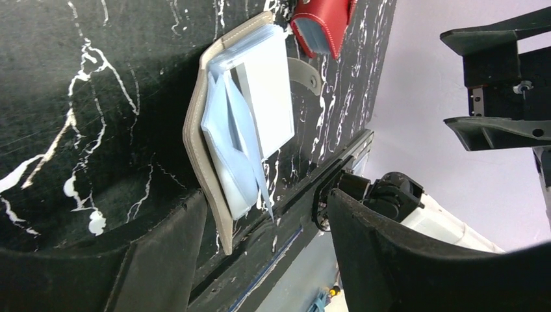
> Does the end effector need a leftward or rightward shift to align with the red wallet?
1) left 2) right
2
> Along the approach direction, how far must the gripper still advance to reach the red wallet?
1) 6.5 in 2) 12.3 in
1
